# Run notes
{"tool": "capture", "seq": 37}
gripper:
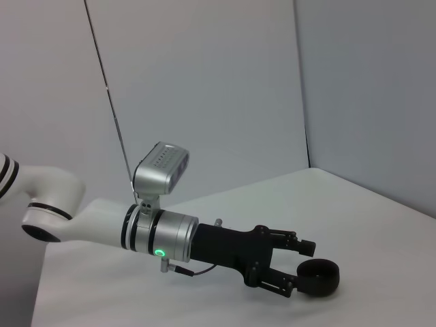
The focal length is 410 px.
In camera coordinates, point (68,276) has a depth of 65.3 centimeters.
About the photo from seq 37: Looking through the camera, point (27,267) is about 80.3 centimeters away.
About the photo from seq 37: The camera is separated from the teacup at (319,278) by 49.2 centimeters.
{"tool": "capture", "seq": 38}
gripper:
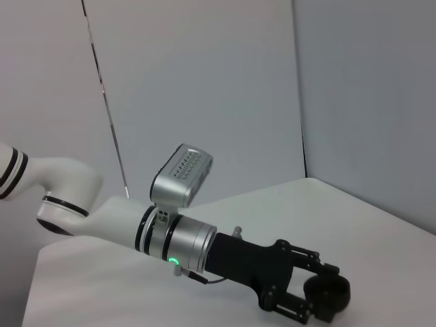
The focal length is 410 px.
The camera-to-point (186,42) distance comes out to 78.6 centimeters.
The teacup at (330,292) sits 47.5 centimeters from the camera.
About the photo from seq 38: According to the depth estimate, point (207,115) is 83.8 centimeters from the camera.
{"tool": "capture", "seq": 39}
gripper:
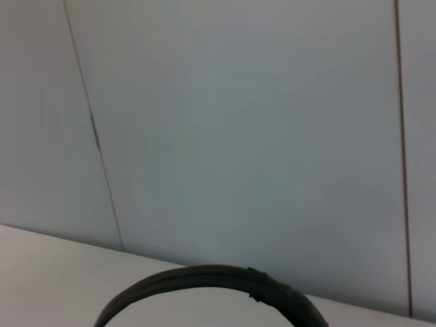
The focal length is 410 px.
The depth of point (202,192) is 50.6 centimeters.
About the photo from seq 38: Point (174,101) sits 80.9 centimeters from the camera.
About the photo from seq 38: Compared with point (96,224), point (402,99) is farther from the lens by 14.7 centimeters.
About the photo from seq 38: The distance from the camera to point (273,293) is 43.6 centimeters.
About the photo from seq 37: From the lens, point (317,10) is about 77.6 centimeters away.
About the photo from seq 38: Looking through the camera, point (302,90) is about 88.4 centimeters away.
